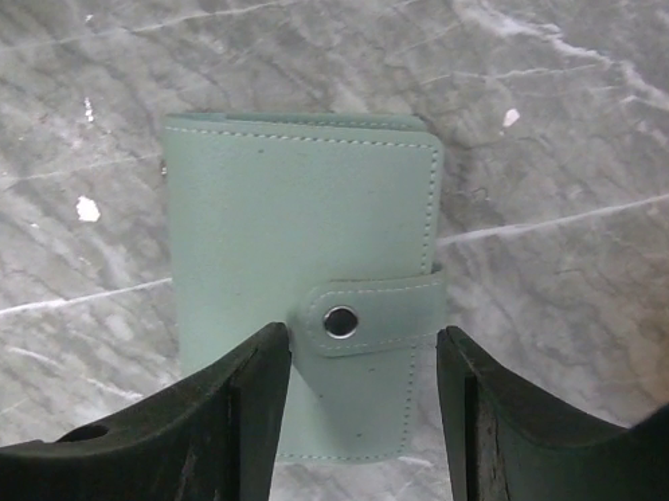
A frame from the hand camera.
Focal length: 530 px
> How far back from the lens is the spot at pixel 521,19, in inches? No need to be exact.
6 in or so.
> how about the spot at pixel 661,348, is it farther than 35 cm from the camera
No
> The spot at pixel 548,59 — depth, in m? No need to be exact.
That's 0.15 m.
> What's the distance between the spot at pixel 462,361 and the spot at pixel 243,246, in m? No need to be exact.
Looks like 0.07 m.
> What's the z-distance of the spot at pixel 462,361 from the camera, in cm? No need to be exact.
11 cm, roughly.
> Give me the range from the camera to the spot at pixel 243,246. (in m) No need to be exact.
I'd estimate 0.15 m.
